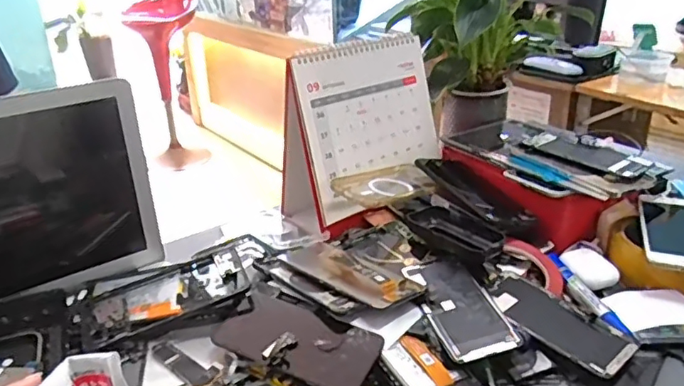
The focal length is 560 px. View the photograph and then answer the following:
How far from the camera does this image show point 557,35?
152.9 centimetres

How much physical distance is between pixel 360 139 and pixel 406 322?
0.877 feet

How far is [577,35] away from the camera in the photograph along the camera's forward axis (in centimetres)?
144.4

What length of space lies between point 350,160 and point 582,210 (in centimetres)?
27.4

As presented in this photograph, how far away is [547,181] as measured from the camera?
0.646m

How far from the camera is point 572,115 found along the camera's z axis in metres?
1.451

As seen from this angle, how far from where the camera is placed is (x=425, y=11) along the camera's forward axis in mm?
790

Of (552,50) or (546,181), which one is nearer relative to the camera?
(546,181)

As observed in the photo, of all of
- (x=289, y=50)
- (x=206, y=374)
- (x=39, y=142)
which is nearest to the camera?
(x=206, y=374)

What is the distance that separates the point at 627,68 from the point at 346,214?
3.348ft

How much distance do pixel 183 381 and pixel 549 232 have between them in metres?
0.426

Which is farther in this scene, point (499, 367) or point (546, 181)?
point (546, 181)

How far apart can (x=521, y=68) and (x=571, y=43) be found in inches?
5.65

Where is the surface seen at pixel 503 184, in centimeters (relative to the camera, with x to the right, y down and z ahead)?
(19.4, -1.1, 67.7)

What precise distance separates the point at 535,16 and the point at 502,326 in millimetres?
1239

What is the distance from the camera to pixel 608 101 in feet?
4.478

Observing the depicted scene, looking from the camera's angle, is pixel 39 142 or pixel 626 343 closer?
pixel 626 343

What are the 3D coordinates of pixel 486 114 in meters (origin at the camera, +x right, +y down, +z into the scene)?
(0.217, -0.118, 0.846)

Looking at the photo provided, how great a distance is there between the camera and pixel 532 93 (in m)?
1.530

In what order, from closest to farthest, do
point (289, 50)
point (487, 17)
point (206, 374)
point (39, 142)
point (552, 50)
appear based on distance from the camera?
point (206, 374)
point (487, 17)
point (39, 142)
point (552, 50)
point (289, 50)

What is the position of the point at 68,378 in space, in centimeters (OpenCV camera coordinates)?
(-16.6, 11.3, 34.3)

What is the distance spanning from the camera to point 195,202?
289.8cm

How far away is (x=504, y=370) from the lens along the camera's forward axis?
1.627 feet
